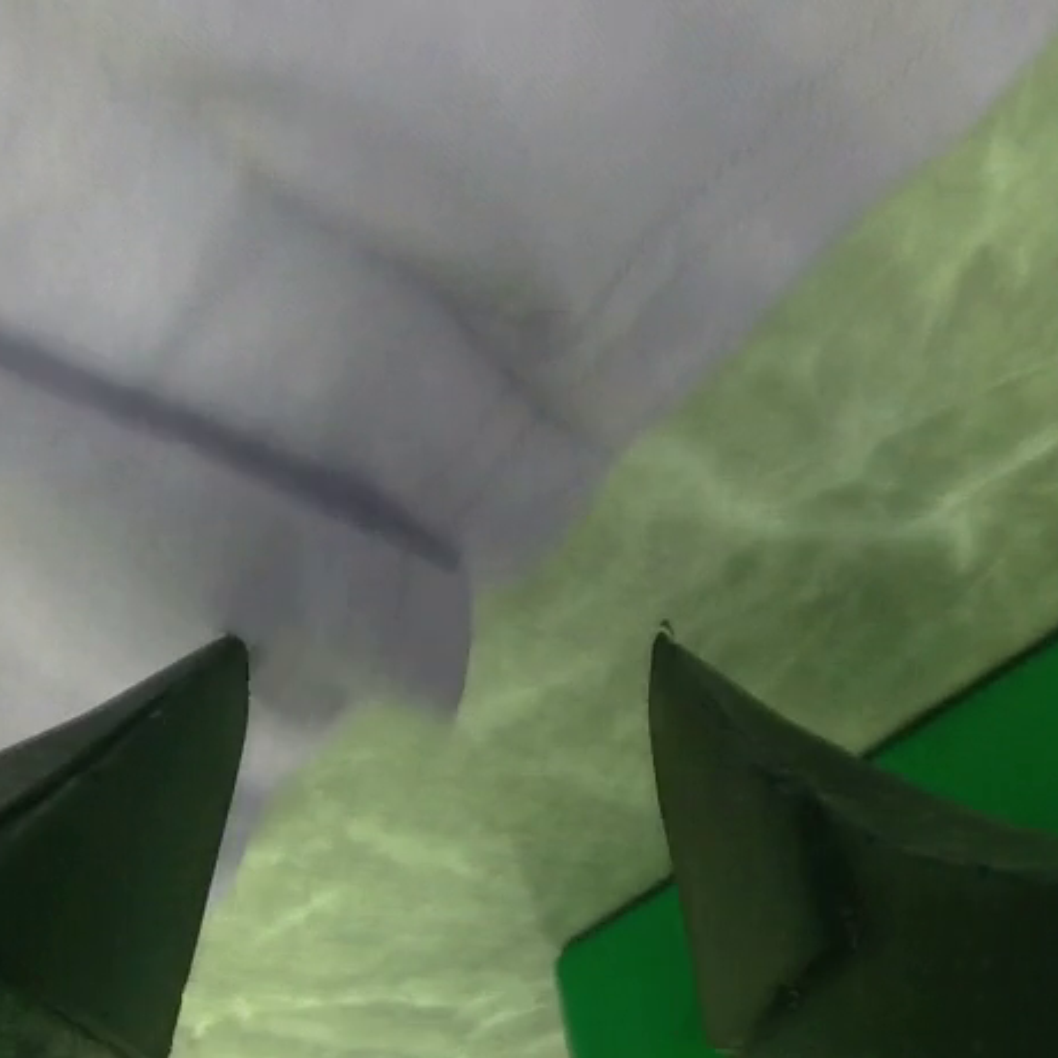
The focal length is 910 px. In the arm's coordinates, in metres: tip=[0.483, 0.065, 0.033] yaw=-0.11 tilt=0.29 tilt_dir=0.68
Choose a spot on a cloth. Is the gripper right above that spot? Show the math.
Cloth: pixel (159, 327)
Going straight down, the gripper lands at: (429, 602)
Gap right in the image ~ -0.034 m
Gap up in the image ~ 0.056 m
Image right, in the arm's axes = (cos(yaw), sin(yaw)) = (cos(-0.11), sin(-0.11)) = (0.994, -0.110)
Image up, in the arm's axes = (-sin(yaw), cos(yaw)) = (0.110, 0.994)
Move = gap right * image right + gap up * image up = -0.034 * (0.994, -0.110) + 0.056 * (0.110, 0.994) = (-0.028, 0.059) m
Goal = tip + move = (0.483, 0.065) + (-0.028, 0.059) = (0.455, 0.124) m
Length of the move = sqrt((-0.028)**2 + 0.059**2) = 0.065 m
Lined up (within 0.02 m)? 0.065 >= 0.02, so no
